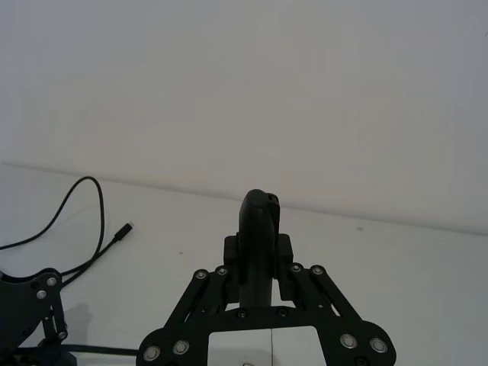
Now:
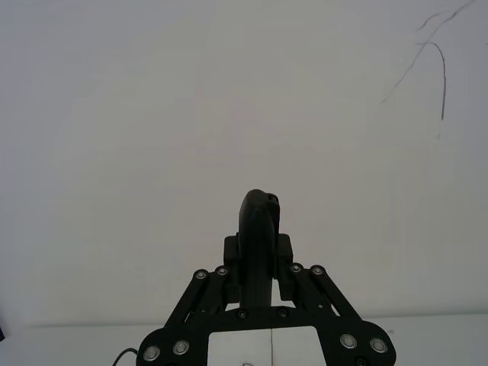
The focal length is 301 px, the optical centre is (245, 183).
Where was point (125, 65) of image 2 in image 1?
out of view
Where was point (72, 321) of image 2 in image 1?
[47, 161]
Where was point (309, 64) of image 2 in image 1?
out of view
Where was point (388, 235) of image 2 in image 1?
[389, 137]
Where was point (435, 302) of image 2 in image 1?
[408, 215]
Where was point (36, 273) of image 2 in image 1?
[11, 101]
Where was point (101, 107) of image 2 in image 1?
out of view
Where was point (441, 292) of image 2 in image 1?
[418, 207]
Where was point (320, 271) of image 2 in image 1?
on the gripper
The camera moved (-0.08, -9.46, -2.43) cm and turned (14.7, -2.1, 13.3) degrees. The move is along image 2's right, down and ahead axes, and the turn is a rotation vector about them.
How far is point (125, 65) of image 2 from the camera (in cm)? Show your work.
In image 1: out of view, so can't triangulate
Depth ≈ 48.0 cm
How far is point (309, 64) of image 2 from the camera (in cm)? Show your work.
In image 1: out of view, so can't triangulate
Depth ≈ 44.9 cm
